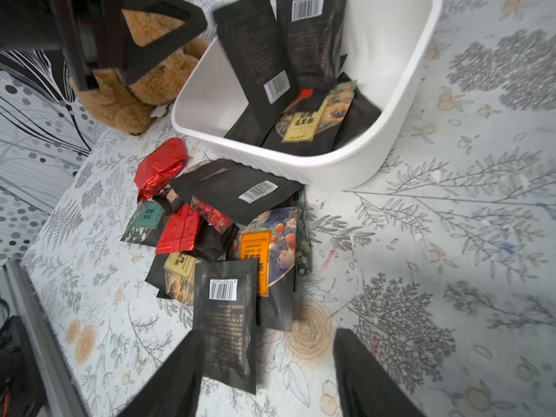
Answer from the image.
Say the depth of the surface at (475, 116). Give it in mm. Digits only. -> 181
Say the depth of the surface at (397, 337). Give it in mm. Digits only. -> 152
Say the depth of the surface at (374, 336). Give it in mm. Digits only. -> 157
Say the depth of the surface at (166, 277). Give it in mm. Digits only. -> 252
Say the depth of the surface at (108, 381). Give it in mm. Digits only. -> 243
